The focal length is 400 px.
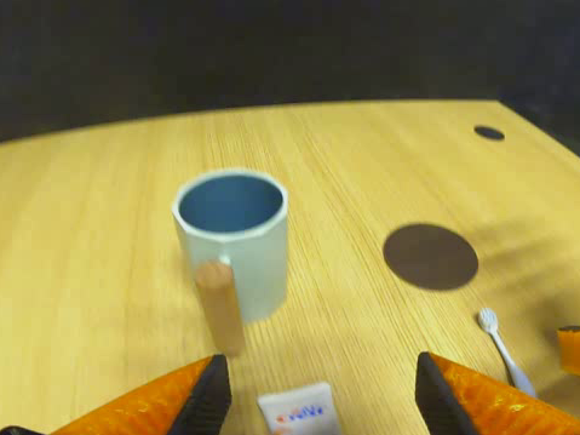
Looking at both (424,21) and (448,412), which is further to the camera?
(424,21)

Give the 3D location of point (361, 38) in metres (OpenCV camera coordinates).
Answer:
(0.103, -0.305, 0.517)

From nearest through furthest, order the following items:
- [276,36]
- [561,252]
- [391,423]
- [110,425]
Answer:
[110,425], [391,423], [561,252], [276,36]

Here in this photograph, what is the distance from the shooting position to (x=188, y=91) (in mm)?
545

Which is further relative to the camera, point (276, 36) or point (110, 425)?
point (276, 36)

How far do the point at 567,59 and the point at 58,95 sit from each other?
0.895m

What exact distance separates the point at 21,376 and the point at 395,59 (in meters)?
0.665

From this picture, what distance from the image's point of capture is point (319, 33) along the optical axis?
1.648ft

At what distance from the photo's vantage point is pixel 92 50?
45.5cm

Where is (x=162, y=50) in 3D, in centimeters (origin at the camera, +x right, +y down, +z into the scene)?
(-18.5, -26.6, 48.3)

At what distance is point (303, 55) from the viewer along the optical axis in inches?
20.83

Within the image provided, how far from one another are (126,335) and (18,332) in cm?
11.6

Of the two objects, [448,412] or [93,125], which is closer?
[448,412]

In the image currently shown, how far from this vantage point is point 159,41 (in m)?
0.470

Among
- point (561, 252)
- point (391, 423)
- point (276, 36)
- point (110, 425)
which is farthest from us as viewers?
point (276, 36)

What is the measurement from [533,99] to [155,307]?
76.0 centimetres

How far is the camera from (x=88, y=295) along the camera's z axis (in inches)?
12.44

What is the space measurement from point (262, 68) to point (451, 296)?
439 millimetres

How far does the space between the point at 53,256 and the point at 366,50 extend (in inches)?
20.84

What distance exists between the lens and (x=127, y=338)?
0.280 m

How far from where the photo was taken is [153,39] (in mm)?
465

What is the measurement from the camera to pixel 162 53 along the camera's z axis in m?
0.487

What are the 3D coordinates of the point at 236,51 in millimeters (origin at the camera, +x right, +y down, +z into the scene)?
(-80, -270, 508)
